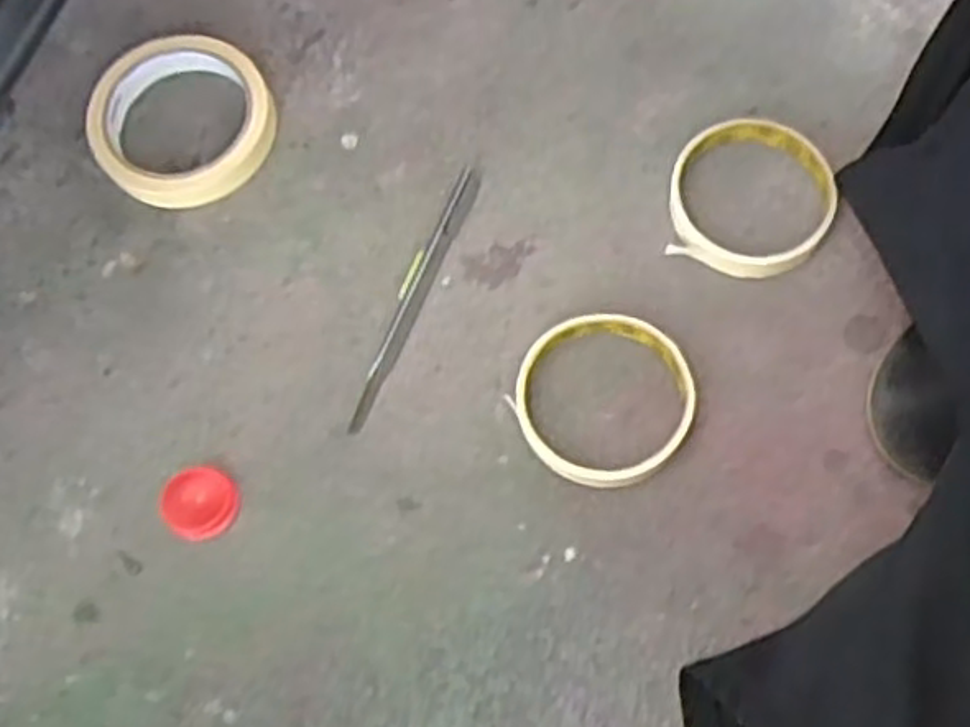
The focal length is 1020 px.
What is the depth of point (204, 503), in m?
0.487
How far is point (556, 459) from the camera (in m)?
0.492
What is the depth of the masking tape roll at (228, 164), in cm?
56.3
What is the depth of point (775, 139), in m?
0.523
